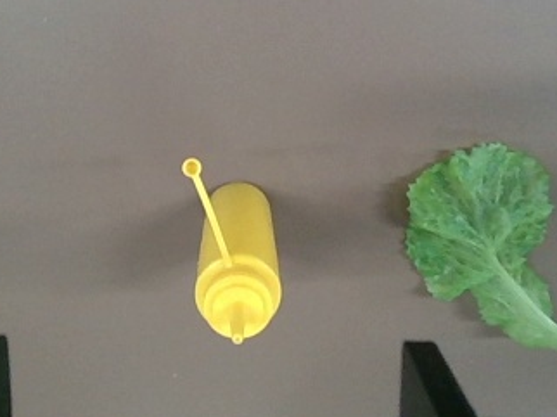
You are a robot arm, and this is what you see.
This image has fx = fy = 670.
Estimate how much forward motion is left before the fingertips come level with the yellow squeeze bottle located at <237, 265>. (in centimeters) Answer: 19.8 cm
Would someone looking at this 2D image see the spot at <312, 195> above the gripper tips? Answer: yes
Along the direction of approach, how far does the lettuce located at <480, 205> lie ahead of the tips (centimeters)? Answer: 32.3 cm
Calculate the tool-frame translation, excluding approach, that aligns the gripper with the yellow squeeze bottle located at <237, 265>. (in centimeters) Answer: 0.3 cm right, then 4.7 cm down
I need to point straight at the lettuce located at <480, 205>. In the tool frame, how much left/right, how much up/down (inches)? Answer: 7.1 in right, then 1.8 in down
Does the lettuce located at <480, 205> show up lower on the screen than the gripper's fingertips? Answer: no
